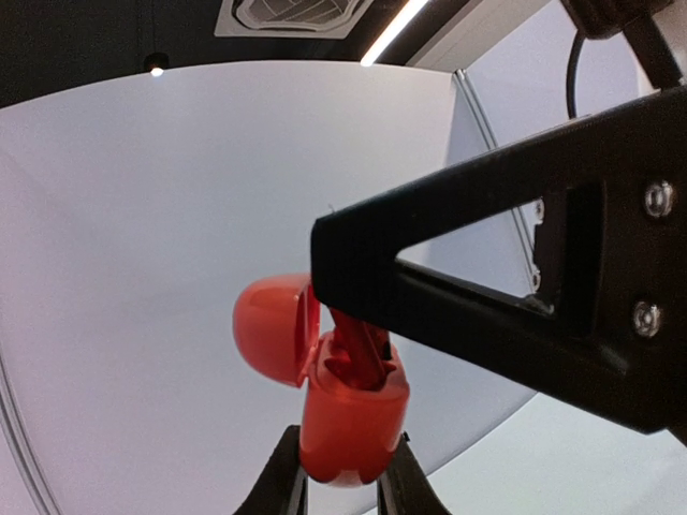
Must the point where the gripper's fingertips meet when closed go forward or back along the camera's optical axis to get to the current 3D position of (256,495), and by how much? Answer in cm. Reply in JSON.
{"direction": "back", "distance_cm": 3.1}

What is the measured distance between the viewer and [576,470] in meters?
0.47

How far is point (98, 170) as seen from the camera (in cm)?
51.7

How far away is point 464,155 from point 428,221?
0.92 meters

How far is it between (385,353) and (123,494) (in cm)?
64.3

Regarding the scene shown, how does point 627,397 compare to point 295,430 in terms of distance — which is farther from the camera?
point 295,430

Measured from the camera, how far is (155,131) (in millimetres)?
566

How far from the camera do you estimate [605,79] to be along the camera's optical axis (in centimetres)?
60.1

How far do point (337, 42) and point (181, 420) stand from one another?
2.63 meters

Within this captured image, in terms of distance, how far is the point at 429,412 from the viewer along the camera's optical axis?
69.3 centimetres

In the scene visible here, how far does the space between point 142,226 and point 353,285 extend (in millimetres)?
574

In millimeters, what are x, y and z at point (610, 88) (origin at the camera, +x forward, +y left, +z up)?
(598, -593, 359)

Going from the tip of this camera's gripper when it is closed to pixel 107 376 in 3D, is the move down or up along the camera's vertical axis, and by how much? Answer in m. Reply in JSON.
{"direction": "down", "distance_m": 0.144}

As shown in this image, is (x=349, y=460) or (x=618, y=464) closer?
(x=349, y=460)

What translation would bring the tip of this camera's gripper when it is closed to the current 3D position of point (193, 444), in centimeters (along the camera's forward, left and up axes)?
(41.2, 23.9, -26.1)

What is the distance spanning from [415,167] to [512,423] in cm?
64.3

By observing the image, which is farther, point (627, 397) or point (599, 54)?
point (599, 54)

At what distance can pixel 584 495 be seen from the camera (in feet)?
1.30

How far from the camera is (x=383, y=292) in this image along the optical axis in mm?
65

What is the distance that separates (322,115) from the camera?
2.361ft

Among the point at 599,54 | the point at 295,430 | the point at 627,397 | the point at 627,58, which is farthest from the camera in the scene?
the point at 599,54

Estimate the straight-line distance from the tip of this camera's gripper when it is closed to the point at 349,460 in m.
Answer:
0.04

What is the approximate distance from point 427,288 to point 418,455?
743mm

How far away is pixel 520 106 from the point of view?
829mm

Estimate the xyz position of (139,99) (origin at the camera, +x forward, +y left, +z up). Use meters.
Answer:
(0.559, 0.369, 0.279)

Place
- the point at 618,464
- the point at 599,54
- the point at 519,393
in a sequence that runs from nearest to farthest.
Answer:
the point at 618,464, the point at 599,54, the point at 519,393

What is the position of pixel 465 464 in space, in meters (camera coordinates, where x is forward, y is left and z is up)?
(0.645, -0.260, -0.444)
